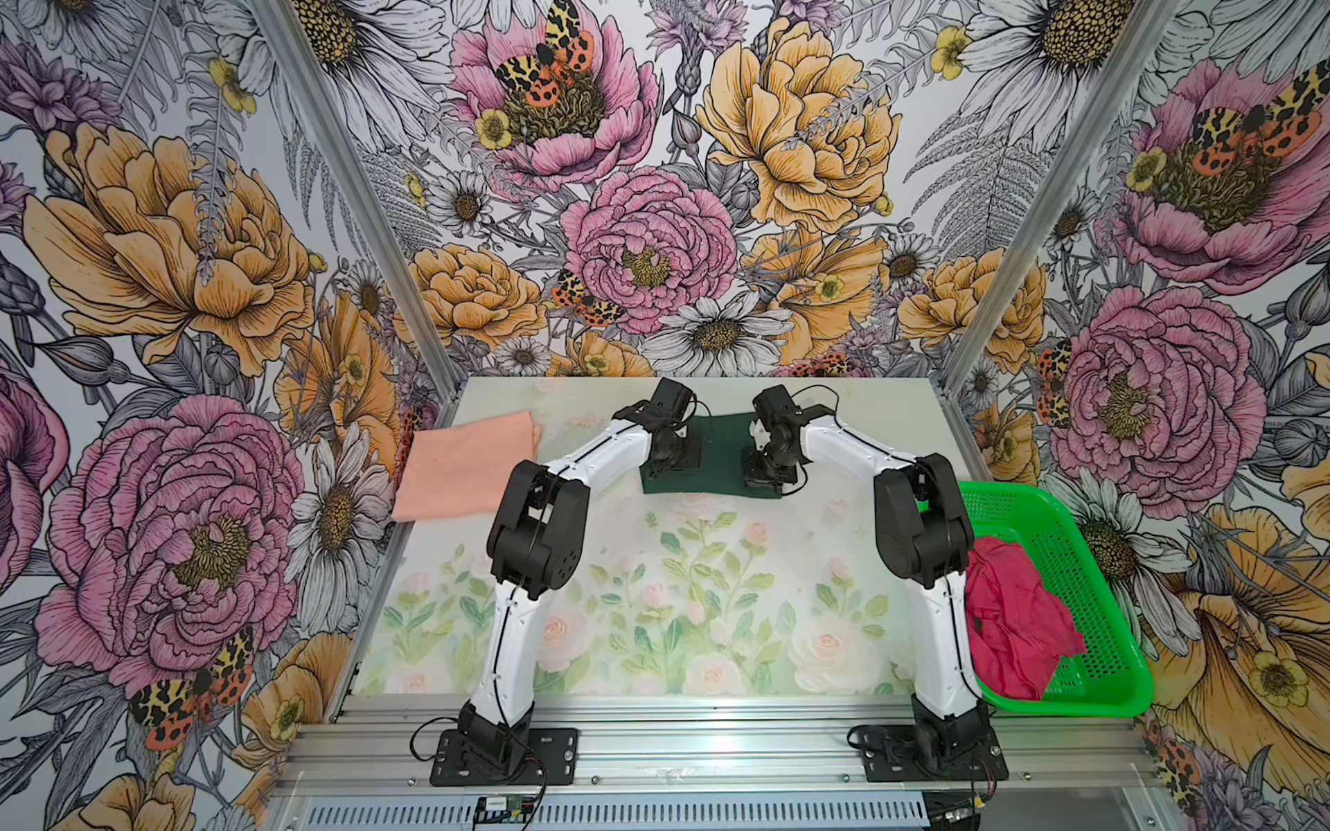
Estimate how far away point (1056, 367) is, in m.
0.936
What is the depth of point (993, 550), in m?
0.936
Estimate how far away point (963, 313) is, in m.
1.139
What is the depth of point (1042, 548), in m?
0.936
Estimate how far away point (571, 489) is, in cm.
58.4
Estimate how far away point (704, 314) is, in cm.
112.8
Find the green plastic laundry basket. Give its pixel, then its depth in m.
(1112, 677), 0.784 m
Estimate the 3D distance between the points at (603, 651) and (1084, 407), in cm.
88.9
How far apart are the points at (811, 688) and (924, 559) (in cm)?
34.5
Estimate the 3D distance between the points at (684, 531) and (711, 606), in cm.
15.0
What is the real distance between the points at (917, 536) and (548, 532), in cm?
41.3
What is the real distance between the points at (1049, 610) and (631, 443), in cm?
73.8
